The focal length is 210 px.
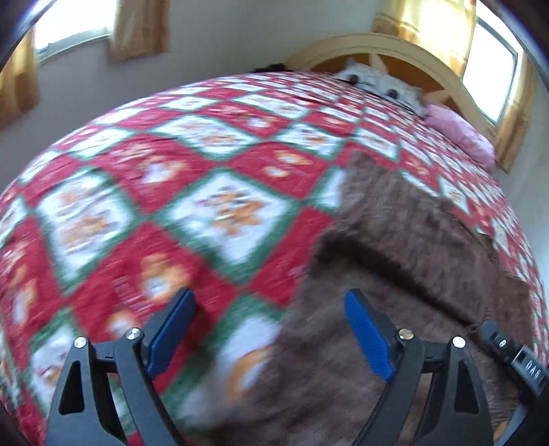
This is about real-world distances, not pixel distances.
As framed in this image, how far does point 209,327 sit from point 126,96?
4.502ft

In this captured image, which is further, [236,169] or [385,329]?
[236,169]

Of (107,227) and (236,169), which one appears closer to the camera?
(107,227)

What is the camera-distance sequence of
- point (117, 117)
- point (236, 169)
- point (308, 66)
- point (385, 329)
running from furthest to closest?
point (308, 66)
point (117, 117)
point (236, 169)
point (385, 329)

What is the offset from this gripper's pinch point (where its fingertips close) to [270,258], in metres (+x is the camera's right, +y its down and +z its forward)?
(0.002, -0.019, 0.010)

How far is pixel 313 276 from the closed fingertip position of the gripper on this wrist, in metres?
0.030

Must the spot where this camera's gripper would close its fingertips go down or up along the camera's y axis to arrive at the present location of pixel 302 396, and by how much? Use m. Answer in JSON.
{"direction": "down", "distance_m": 0.047}

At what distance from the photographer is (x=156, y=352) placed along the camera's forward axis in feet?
0.200

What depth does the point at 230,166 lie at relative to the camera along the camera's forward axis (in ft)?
0.670

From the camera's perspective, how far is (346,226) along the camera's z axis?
0.148 m

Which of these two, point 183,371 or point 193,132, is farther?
point 193,132

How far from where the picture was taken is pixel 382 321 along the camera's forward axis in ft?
0.252

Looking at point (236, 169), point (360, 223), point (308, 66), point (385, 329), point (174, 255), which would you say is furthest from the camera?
point (308, 66)

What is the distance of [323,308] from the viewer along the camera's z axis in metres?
0.118

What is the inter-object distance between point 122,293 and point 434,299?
9.11 inches

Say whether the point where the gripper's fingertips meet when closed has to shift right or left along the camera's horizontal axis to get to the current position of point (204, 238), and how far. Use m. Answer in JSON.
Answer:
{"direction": "left", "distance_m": 0.044}

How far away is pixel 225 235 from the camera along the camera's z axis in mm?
147

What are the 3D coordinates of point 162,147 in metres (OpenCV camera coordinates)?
(-0.126, -0.103, 0.212)

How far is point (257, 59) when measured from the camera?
1.376m

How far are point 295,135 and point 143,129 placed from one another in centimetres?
22.5

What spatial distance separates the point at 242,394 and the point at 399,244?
163 mm

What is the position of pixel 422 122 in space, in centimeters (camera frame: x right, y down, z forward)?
(81.5, -59.0, 77.1)

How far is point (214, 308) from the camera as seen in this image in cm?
11.2

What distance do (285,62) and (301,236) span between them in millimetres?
1832

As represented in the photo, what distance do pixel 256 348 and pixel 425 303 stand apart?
13.7 centimetres

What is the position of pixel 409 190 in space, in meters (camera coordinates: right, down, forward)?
(0.169, -0.052, 0.207)

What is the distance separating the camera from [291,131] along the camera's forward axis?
0.286 meters
